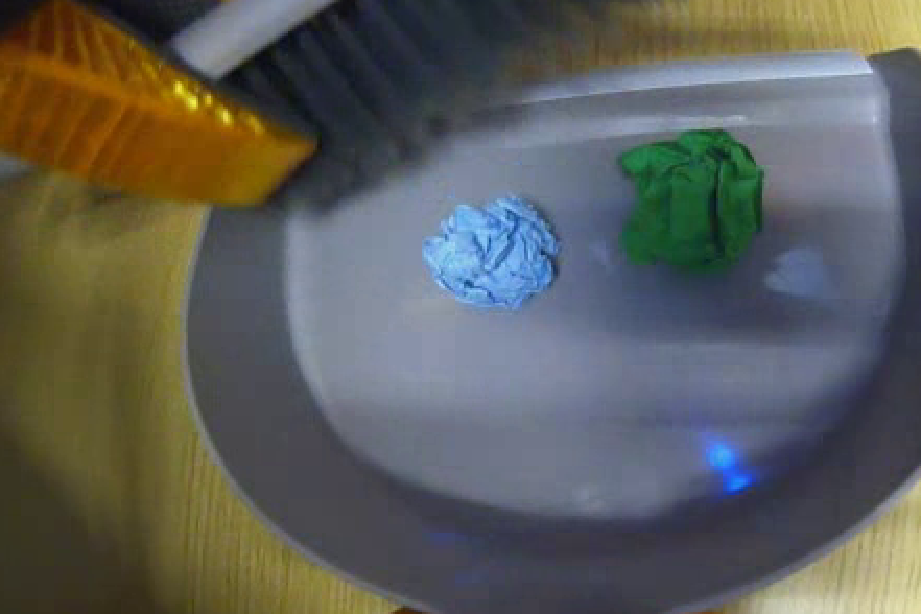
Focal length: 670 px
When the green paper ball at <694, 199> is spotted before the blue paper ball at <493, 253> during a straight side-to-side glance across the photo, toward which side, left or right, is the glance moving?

left

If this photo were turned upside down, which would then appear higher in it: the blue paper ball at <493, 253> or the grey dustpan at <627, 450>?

the grey dustpan

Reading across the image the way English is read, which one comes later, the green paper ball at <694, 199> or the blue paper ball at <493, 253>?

the green paper ball

